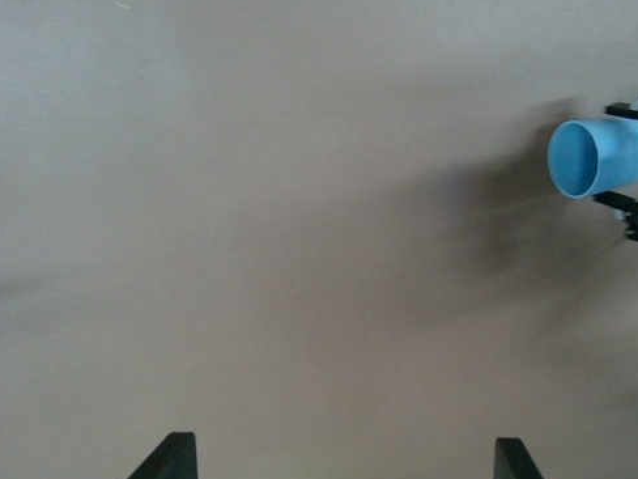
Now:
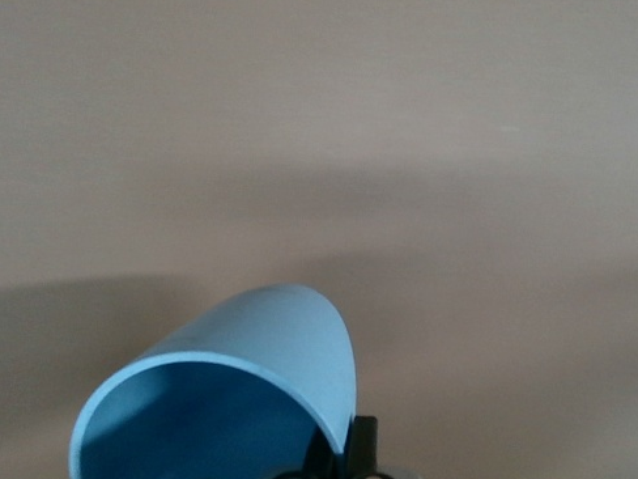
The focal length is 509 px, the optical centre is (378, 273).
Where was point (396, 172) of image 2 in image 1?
out of view
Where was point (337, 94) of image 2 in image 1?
out of view
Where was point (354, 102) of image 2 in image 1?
out of view
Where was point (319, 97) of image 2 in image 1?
out of view
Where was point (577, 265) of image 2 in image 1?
out of view
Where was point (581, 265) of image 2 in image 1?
out of view
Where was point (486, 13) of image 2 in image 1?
out of view
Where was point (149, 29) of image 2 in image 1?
out of view
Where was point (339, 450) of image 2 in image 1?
on the gripper
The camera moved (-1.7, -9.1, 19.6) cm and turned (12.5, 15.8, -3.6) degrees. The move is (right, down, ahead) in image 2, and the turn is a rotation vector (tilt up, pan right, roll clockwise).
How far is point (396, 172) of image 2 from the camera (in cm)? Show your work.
Same point in image 1: out of view, so can't triangulate
Depth ≈ 34.0 cm
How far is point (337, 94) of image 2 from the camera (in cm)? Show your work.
Same point in image 1: out of view, so can't triangulate
Depth ≈ 31.2 cm
